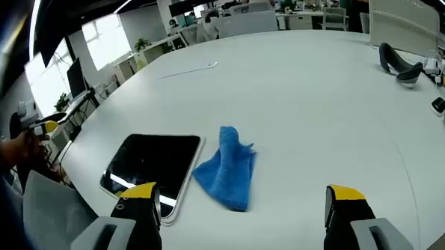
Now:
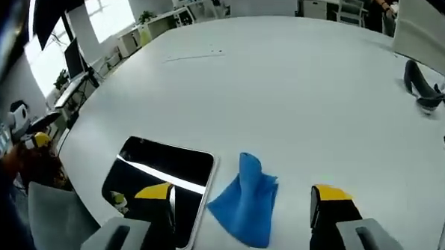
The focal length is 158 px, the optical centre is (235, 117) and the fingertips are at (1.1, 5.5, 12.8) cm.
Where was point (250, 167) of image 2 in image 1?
[228, 135]
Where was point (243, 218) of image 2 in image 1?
[223, 181]
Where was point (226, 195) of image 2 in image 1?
[208, 162]
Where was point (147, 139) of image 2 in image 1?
[145, 134]
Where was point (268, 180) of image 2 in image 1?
[244, 146]
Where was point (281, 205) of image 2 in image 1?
[260, 172]
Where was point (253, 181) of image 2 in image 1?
[230, 146]
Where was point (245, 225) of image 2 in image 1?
[225, 188]
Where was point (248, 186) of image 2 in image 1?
[226, 150]
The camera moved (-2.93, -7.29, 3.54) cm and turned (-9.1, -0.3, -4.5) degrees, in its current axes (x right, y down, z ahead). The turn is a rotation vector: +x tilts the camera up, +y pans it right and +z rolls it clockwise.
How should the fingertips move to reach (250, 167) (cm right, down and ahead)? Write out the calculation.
Same point in image 1: (228, 135)
Lens distortion: small
Without the rotation = (228, 135) rotated by (9.1, 0.3, 4.5) degrees = (228, 109)
Shift in y = 109 − 167 = -58 px
Pixels from centre = 109 − 117 = -8 px
Depth = (focal length × move down − pixels from centre × move ahead) / shift = (158 × (-7.29) − (-8) × 3.54) / (-58) = (-1151.82 − (-28.32)) / (-58) = -1123.5 / (-58) = 19.4 cm
Right of the camera ≈ 2.0 cm
Down from the camera ≈ 6.4 cm
Offset = (right, down, depth) − fingertips = (2.0, 6.4, 19.4) − (1.1, 5.5, 12.8) = (0.9, 0.9, 6.6) cm
Between the fingers? no
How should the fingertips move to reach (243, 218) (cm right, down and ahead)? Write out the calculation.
Same point in image 1: (223, 181)
Lens distortion: too large to triangulate
Estimated depth ≈ 15.8 cm
Right of the camera ≈ 1.0 cm
Down from the camera ≈ 12.0 cm
Offset = (right, down, depth) − fingertips = (1.0, 12.0, 15.8) − (1.1, 5.5, 12.8) = (-0.1, 6.5, 3.0) cm
Between the fingers? no
